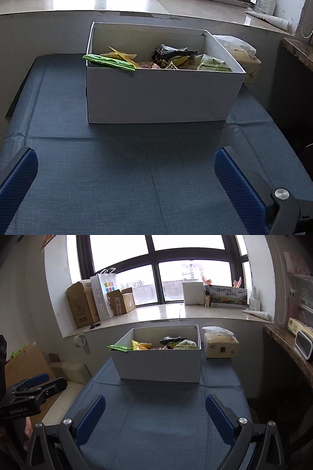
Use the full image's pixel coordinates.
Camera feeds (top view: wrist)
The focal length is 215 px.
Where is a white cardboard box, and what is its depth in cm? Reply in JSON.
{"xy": [160, 96], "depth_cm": 36.2}
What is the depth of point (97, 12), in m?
0.536
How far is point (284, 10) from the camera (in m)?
0.680
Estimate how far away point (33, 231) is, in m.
0.213
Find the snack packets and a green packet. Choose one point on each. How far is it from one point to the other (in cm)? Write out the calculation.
Snack packets: at (167, 61), depth ~ 45.3 cm
Green packet: at (109, 62), depth ~ 32.4 cm
Gap in the image plane ~ 11.3 cm
Depth gap = 45.3 - 32.4 = 12.9 cm
Straight-line distance = sqrt(gap in the image plane**2 + depth gap**2) = sqrt(11.3**2 + 12.9**2) = 17.1 cm
